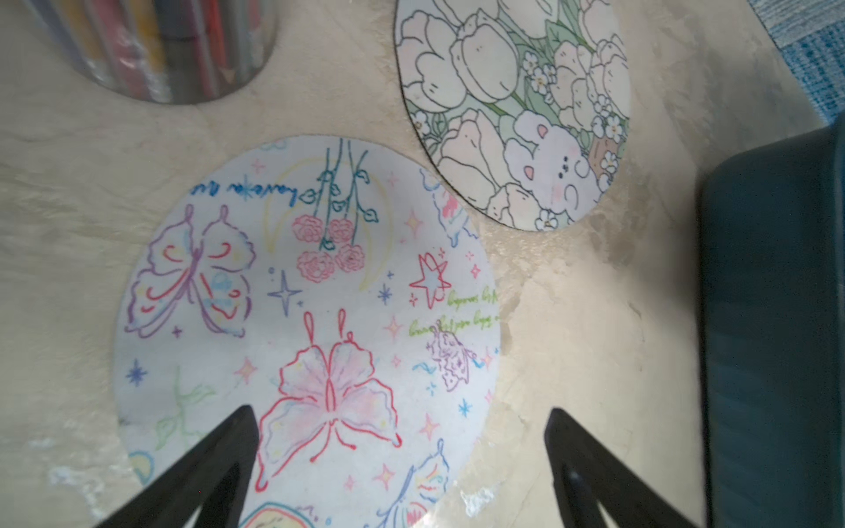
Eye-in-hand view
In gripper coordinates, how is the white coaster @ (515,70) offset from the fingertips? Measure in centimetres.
Right 6.1 centimetres, up 10.1 centimetres, forward 13.4 centimetres.

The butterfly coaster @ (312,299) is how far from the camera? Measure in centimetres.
12.9 centimetres.

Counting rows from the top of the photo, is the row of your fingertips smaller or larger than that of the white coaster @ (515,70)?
Larger.

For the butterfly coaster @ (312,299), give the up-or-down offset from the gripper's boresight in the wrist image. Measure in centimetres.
Up 1.4 centimetres.

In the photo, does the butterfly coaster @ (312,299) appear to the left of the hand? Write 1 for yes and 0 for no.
1

